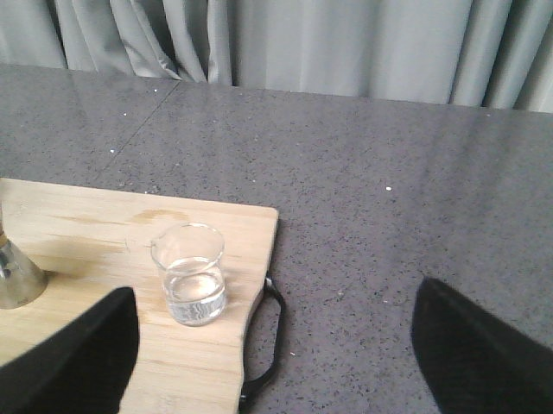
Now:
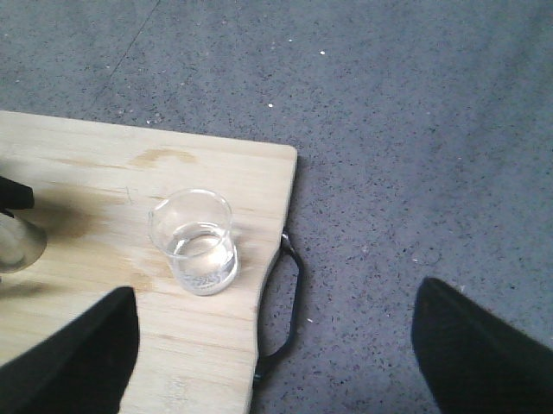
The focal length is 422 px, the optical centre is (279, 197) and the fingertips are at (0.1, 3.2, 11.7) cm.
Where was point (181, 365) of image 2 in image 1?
[171, 385]
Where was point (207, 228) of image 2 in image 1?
[201, 262]
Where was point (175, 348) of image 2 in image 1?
[166, 371]
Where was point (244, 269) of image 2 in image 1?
[230, 305]
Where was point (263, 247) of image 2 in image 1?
[248, 286]
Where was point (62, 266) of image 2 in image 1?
[60, 303]
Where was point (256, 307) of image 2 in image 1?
[242, 335]
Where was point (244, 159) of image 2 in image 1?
[231, 217]
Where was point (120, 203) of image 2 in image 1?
[118, 251]
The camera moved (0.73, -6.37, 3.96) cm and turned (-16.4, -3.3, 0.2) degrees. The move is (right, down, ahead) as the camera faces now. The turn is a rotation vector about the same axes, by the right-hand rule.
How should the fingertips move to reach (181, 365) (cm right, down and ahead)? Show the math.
In image 1: (171, 385)
Lens distortion: small
With the camera's turn undone = (171, 385) rotated by (16.4, 3.3, -0.2) degrees = (204, 252)
Shift in y = 252 - 365 = -113 px
Pixels from centre = 252 - 197 = 55 px
Depth = (focal length × move down - pixels from centre × move ahead) / shift = (422 × (-6.37) - 55 × 3.96) / (-113) = (-2688.14 - 217.8) / (-113) = -2905.94 / (-113) = 25.7 cm
Right of the camera = (x - centre x) × depth / focal length = (181 - 279) × 25.7 / 422 = -6.0 cm
Down from the camera = (y - centre y) × depth / focal length = (365 - 197) × 25.7 / 422 = 10.2 cm
From the fingertips = (right, down, depth) - fingertips = (-6.0, 10.2, 25.7) - (0.1, 3.2, 11.7) = (-6.1, 7.0, 14.0) cm
Would closing now pinch that exact spot? no
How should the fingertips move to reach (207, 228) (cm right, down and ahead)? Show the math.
In image 1: (201, 262)
Lens distortion: small
With the camera's turn undone = (201, 262) rotated by (16.4, 3.3, -0.2) degrees = (226, 141)
Shift in y = 141 - 228 = -87 px
Pixels from centre = 141 - 197 = -56 px
Depth = (focal length × move down - pixels from centre × move ahead) / shift = (422 × (-6.37) - (-56) × 3.96) / (-87) = (-2688.14 - (-221.76)) / (-87) = -2466.38 / (-87) = 28.3 cm
Right of the camera = (x - centre x) × depth / focal length = (207 - 279) × 28.3 / 422 = -4.8 cm
Down from the camera = (y - centre y) × depth / focal length = (228 - 197) × 28.3 / 422 = 2.1 cm
From the fingertips = (right, down, depth) - fingertips = (-4.8, 2.1, 28.3) - (0.1, 3.2, 11.7) = (-4.9, -1.1, 16.6) cm
Would closing now pinch that exact spot? no
